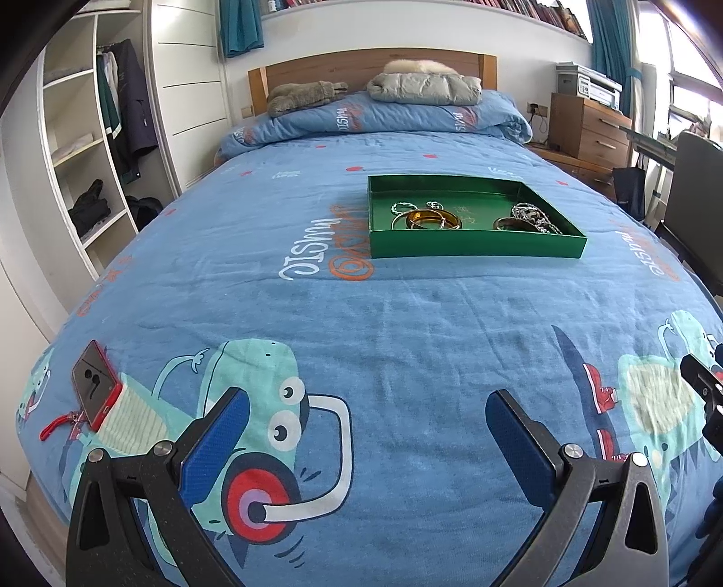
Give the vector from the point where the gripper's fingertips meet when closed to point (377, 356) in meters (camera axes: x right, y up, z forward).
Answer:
(0.008, -0.005, 0.094)

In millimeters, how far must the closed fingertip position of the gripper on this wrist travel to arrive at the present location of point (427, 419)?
82

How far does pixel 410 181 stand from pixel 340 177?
19.1 cm

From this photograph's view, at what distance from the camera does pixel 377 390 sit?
20.4 centimetres

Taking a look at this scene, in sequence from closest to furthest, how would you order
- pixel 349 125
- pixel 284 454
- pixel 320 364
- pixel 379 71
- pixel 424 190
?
pixel 284 454
pixel 320 364
pixel 424 190
pixel 349 125
pixel 379 71

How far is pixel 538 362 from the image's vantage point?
0.199 m

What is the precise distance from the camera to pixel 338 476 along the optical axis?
0.162 metres

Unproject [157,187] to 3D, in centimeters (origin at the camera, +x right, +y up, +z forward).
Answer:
(-114.7, 65.7, 109.4)

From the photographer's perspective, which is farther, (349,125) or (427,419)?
(349,125)

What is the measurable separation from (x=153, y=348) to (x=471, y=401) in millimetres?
331

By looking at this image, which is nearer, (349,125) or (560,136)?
(349,125)

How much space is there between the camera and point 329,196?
48.3 centimetres

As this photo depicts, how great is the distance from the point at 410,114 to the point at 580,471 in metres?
1.369

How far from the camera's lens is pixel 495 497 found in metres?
0.136

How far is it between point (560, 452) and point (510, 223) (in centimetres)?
37.5

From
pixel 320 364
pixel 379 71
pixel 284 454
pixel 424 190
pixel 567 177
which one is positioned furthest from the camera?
pixel 379 71

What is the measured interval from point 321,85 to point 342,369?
4.609ft

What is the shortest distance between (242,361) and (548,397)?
0.261 m

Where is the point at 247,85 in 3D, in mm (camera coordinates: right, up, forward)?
(-816, 1507, 1302)

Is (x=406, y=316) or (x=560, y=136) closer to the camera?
(x=406, y=316)

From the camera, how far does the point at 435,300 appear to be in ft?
0.863

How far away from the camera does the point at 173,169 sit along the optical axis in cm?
104.8

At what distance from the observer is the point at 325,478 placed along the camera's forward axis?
6.36 inches

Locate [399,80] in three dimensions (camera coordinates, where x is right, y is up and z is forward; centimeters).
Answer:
(14.5, 104.7, 96.1)

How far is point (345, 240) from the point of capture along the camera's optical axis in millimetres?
351

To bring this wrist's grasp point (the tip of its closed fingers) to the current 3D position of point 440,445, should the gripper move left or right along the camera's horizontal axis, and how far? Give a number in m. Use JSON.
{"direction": "right", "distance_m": 0.050}

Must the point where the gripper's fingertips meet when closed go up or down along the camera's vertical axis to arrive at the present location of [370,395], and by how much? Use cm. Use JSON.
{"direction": "down", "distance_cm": 3.1}
